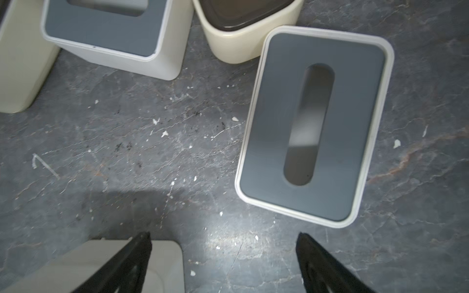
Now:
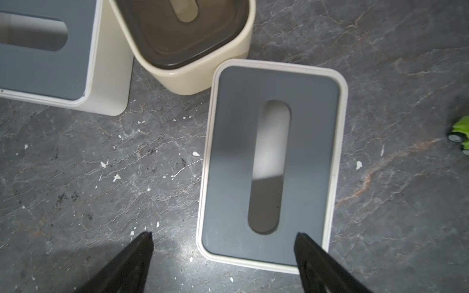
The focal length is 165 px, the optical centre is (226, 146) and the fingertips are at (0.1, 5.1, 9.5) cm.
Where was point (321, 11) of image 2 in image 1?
out of view
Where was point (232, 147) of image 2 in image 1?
[275, 106]
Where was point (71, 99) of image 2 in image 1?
[144, 55]
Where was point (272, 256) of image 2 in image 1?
[304, 206]
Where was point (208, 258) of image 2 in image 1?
[244, 200]
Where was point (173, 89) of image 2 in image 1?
[223, 56]
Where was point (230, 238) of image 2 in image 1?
[266, 186]
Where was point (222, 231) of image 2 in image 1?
[259, 179]
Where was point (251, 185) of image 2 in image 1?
[288, 148]
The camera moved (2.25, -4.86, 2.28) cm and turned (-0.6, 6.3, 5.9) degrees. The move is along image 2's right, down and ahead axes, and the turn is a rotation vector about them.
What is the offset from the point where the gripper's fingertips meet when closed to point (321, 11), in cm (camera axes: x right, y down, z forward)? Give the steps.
Match in image 1: out of view, so can't triangulate
Depth by eye: about 20.7 cm
Right of the camera: about 12.1 cm
Down from the camera: about -15.9 cm
Offset = (right, down, depth) - fingertips = (12.1, -15.9, 20.7) - (0.1, 5.1, 9.5) = (12.0, -21.0, 11.2) cm
Is that point where the fingertips would close? no
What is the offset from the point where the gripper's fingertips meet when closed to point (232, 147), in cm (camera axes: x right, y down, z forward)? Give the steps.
Match in image 1: (275, 106)
Lens distortion: small
Without the rotation = (275, 106) rotated by (0.6, -6.3, -5.9) degrees = (252, 101)
Parallax in y = 101 - 147 = -46 px
Pixels from centre = 101 - 146 = -45 px
Depth = (focal length * move down - pixels from centre * move ahead) / parallax = (165 * (-4.86) - (-45) * 2.28) / (-46) = (-801.9 - (-102.6)) / (-46) = -699.3 / (-46) = 15.2 cm
Right of the camera = (x - centre x) * depth / focal length = (232 - 226) * 15.2 / 165 = 0.6 cm
Down from the camera = (y - centre y) * depth / focal length = (147 - 146) * 15.2 / 165 = 0.1 cm
Offset = (right, down, depth) - fingertips = (0.6, 0.1, 15.2) - (0.1, 5.1, 9.5) = (0.5, -5.0, 5.7) cm
Is that point where the fingertips would close? no
